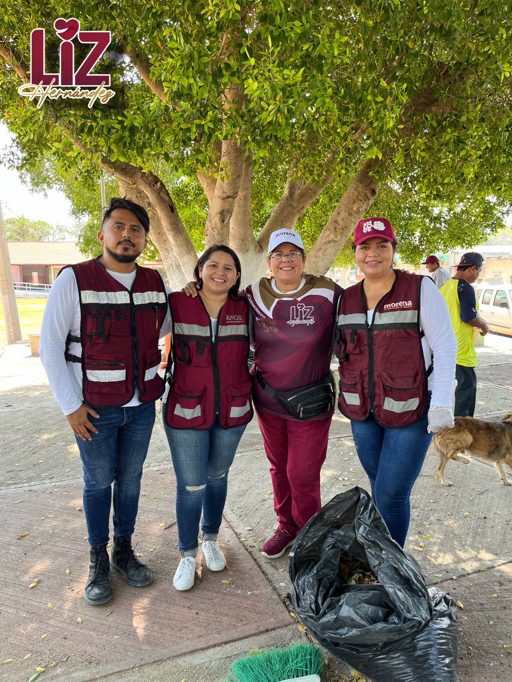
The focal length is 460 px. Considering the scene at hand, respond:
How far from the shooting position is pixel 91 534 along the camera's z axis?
290 cm

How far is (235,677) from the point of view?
7.25 feet

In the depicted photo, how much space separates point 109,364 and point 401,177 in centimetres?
656

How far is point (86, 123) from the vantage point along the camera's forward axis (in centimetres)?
455

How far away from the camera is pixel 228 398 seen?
2816 mm

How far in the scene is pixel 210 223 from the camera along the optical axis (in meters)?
6.18

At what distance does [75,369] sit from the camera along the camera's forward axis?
2.68 m

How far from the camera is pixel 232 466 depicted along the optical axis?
16.1 feet

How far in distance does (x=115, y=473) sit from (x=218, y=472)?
669 millimetres

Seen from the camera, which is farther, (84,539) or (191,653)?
(84,539)

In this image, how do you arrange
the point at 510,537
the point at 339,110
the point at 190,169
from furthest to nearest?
1. the point at 190,169
2. the point at 339,110
3. the point at 510,537

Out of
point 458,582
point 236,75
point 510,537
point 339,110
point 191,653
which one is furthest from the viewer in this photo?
point 339,110

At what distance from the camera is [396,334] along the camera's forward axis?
2.51m

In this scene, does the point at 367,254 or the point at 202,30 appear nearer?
the point at 367,254

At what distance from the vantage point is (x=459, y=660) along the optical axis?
233 cm

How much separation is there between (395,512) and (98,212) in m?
14.0

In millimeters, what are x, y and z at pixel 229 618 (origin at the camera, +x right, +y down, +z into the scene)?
(-152, 1588, 2637)

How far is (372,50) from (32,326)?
68.1 ft

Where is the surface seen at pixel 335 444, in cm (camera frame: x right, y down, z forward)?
(96, 124, 551)

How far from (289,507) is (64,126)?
4.46m

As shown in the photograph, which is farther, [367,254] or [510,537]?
[510,537]

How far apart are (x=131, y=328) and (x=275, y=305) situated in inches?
34.8

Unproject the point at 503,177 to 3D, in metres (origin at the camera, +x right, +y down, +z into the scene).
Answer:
(3.45, -2.28, 6.40)
